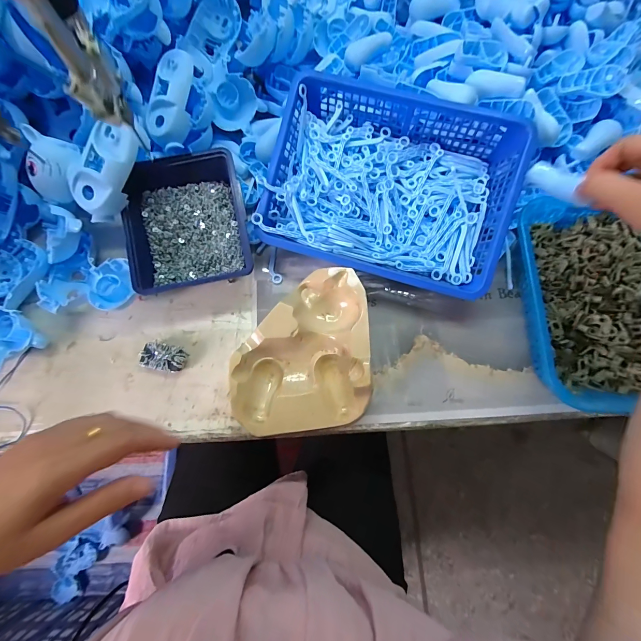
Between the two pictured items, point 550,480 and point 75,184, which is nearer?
point 75,184

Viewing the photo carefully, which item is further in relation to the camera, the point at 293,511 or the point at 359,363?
the point at 293,511

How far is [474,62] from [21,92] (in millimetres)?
576

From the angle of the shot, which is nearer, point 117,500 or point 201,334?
point 117,500

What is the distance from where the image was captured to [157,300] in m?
0.416

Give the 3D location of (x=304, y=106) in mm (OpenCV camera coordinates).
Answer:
(-21, -271, 392)

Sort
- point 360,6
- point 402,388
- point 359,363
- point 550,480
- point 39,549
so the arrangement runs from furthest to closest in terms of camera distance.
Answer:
1. point 550,480
2. point 360,6
3. point 402,388
4. point 359,363
5. point 39,549

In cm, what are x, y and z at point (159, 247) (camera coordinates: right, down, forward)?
(-20.9, -9.4, 40.3)

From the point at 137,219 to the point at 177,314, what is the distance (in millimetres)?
127

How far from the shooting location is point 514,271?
0.417 meters

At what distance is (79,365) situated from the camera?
39.9 cm

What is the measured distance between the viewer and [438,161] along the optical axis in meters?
0.400

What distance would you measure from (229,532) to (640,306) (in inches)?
22.76

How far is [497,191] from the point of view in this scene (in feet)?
1.249

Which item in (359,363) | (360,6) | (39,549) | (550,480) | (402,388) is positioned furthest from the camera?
(550,480)

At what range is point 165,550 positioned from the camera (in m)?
0.409

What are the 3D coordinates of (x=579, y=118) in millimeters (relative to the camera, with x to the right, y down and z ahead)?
(326, -255, 391)

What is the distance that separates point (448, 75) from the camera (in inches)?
16.01

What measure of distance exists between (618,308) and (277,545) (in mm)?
509

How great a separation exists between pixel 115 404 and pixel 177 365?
0.093 m

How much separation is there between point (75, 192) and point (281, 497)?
0.442 metres

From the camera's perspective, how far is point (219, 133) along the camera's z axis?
18.18 inches

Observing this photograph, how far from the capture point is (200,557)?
0.374 meters
